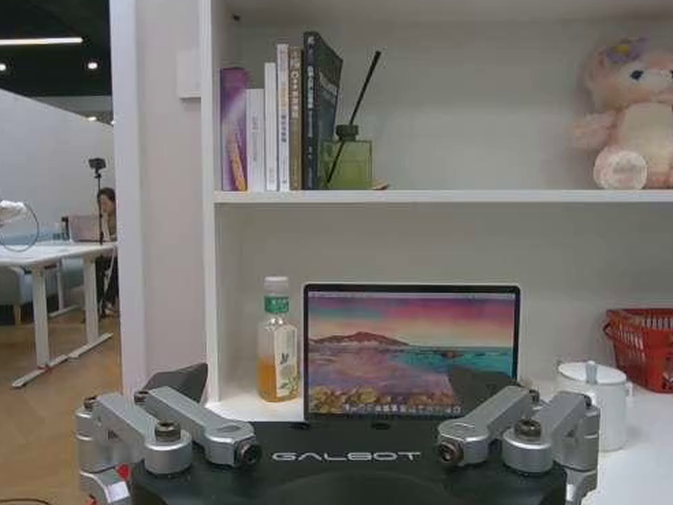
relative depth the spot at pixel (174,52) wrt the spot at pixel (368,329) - 11 inches
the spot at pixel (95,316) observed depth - 143 inches
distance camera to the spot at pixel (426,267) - 43 inches
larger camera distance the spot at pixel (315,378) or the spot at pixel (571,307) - the spot at pixel (571,307)
